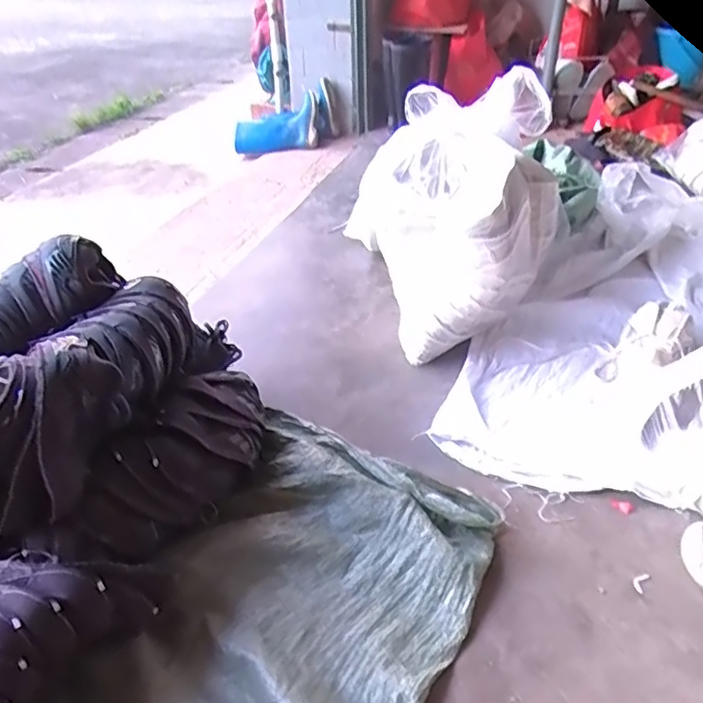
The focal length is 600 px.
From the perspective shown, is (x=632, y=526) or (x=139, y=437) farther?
(x=632, y=526)

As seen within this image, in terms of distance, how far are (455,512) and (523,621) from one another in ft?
0.56

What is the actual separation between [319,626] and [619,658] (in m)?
0.40

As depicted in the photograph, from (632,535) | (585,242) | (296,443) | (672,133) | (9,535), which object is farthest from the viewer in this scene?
(672,133)

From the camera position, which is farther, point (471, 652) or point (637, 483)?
point (637, 483)

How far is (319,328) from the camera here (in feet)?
4.56

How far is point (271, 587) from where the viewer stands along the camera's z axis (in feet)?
2.83

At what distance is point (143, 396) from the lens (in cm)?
84.8

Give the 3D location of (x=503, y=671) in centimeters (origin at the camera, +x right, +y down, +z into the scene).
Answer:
(19.6, 41.2, 77.3)

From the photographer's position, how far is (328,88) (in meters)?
2.56

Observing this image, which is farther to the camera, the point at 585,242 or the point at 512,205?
the point at 585,242

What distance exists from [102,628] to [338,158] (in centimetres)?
208.4

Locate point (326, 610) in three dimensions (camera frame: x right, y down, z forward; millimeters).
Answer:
(-34, 361, 836)

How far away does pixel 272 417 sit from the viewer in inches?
44.77

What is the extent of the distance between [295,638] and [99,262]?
2.115 feet

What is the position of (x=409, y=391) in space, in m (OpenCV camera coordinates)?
(0.120, 0.082, 1.249)

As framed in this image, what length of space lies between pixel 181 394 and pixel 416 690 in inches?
19.70

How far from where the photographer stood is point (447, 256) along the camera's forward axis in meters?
1.23

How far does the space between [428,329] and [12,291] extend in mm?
752

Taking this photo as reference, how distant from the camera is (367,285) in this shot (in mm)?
1567

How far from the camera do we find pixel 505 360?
129.1 cm

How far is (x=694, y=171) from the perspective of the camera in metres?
1.91

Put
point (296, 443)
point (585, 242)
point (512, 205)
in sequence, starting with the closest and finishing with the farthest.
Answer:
point (296, 443) → point (512, 205) → point (585, 242)
